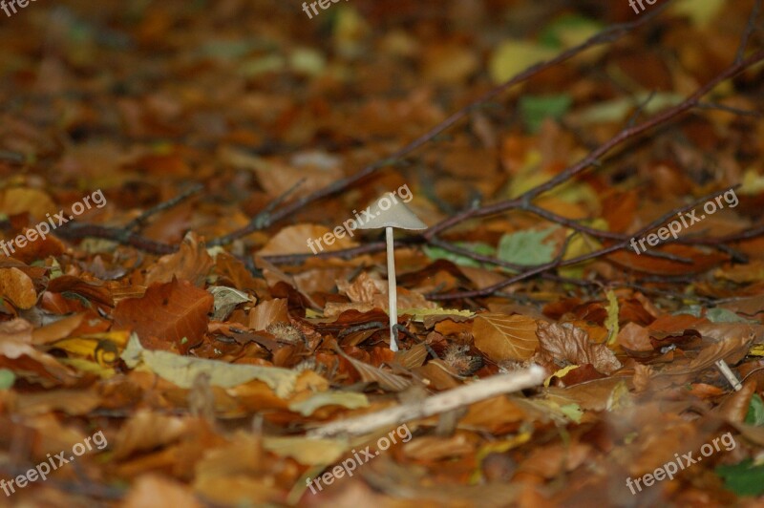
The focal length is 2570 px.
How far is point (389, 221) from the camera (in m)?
1.82
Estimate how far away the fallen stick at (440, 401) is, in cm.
174.0
